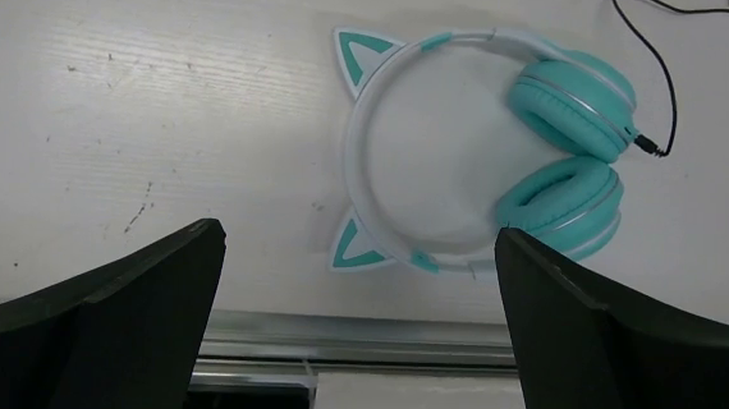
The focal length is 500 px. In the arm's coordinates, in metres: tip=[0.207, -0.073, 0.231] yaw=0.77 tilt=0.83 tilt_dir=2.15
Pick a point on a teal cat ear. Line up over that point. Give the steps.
Teal cat ear: at (365, 51)
Spot straight below the gripper: (310, 178)
Error right in the image ≈ 0.035 m
Error up in the image ≈ 0.088 m
Image right, in the arm's axes = (cos(yaw), sin(yaw)) = (cos(0.77), sin(0.77)) = (0.718, 0.696)
Image up, in the arm's axes = (-sin(yaw), cos(yaw)) = (-0.696, 0.718)
Move = error right × image right + error up × image up = 0.035 × (0.718, 0.696) + 0.088 × (-0.696, 0.718) = (-0.036, 0.088) m
Target = tip + move = (0.207, -0.073) + (-0.036, 0.088) = (0.171, 0.015) m
Length of the move = √((-0.036)² + 0.088²) = 0.095 m
Lined up before moving (within 0.02 m)? 0.095 ≥ 0.02, so no
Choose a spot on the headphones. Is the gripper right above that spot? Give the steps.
Headphones: at (569, 96)
Spot straight below the gripper: (310, 178)
Error right in the image ≈ 0.160 m
Error up in the image ≈ 0.057 m
Image right, in the arm's axes = (cos(yaw), sin(yaw)) = (cos(0.77), sin(0.77)) = (0.718, 0.696)
Image up, in the arm's axes = (-sin(yaw), cos(yaw)) = (-0.696, 0.718)
Move = error right × image right + error up × image up = 0.160 × (0.718, 0.696) + 0.057 × (-0.696, 0.718) = (0.075, 0.152) m
Target = tip + move = (0.207, -0.073) + (0.075, 0.152) = (0.282, 0.079) m
Length of the move = √(0.075² + 0.152²) = 0.169 m
Lined up (within 0.02 m)? 0.169 ≥ 0.02, so no
